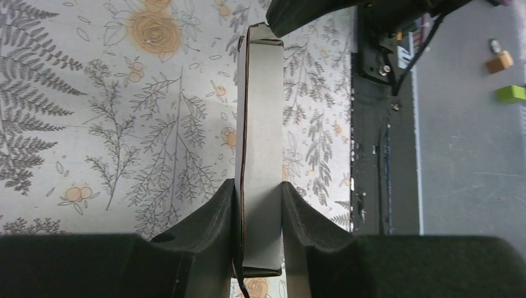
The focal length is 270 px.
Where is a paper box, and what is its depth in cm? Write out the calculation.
Position in the image: (260, 61)
Opposite edges: (257, 276), (260, 24)
Span in the image = √((260 − 257)² + (276 − 24)²) = 252 px
Physical span ≈ 13.0 cm
Depth = focal length × physical span ÷ span in the image = 270 × 13.0 ÷ 252 = 13.9 cm
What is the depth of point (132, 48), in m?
0.232
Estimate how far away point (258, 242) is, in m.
0.134
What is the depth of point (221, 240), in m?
0.083
